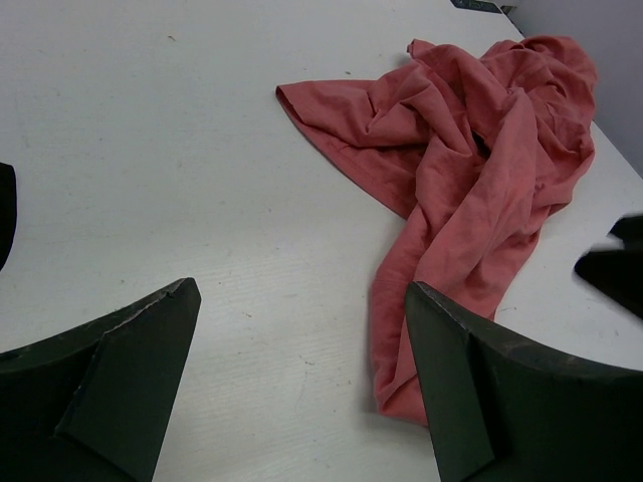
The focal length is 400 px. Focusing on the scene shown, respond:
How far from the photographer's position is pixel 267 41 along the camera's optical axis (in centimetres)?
47.3

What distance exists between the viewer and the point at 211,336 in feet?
0.92

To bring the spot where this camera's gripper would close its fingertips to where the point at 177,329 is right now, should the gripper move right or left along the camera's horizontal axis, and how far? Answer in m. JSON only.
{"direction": "left", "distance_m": 0.040}

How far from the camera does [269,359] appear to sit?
0.28 meters

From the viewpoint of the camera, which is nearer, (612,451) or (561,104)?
(612,451)

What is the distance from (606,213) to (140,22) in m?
0.59

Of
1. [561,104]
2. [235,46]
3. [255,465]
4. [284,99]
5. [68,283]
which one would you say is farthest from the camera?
[561,104]

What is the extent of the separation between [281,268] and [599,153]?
0.51m

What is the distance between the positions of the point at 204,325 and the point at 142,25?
1.142 ft

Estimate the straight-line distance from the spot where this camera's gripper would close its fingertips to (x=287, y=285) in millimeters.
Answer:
170

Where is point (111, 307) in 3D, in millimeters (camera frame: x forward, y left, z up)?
(273, 141, -44)

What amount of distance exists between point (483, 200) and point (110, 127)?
33.0 centimetres

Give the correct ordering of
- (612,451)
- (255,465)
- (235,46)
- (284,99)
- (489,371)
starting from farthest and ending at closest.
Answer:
(235,46) > (284,99) > (255,465) > (489,371) > (612,451)

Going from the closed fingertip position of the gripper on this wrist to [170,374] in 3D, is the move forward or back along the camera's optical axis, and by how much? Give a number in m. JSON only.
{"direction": "back", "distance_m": 0.025}

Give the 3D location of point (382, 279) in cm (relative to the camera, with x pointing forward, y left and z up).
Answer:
(32.6, -5.6, -2.9)

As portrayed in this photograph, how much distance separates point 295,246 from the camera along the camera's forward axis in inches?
13.34

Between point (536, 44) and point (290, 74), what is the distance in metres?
0.37

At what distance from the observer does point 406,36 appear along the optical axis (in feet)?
1.86

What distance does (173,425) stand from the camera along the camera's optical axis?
0.812 ft

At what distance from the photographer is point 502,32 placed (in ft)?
2.18

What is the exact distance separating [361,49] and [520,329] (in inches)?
15.49

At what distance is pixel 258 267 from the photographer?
31.9 cm

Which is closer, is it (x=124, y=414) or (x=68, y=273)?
(x=124, y=414)

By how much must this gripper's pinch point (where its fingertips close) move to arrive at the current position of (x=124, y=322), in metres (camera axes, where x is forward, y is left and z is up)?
(-0.050, 0.043, -0.003)

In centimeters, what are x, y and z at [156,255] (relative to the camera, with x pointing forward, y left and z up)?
(30.1, 12.1, -0.8)

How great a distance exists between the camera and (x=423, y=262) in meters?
0.30

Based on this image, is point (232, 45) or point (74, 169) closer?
point (74, 169)
